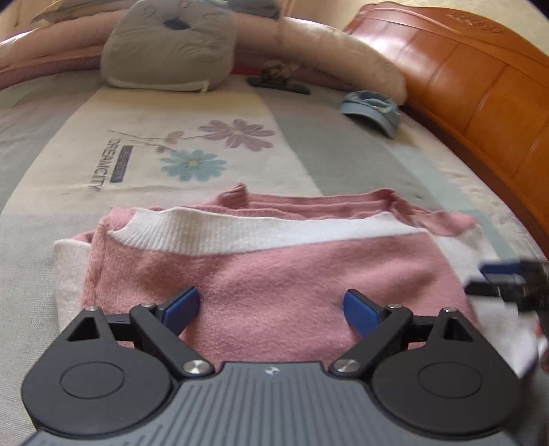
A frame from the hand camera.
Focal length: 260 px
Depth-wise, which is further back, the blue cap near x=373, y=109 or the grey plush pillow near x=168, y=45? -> The blue cap.
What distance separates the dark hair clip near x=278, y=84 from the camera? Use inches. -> 23.0 in.
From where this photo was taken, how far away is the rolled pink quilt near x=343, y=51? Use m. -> 0.684 m.
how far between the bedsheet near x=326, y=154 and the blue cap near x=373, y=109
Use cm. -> 31.2 cm.
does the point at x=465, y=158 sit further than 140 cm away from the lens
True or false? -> False.
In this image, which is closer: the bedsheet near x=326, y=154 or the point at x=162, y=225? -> The point at x=162, y=225.
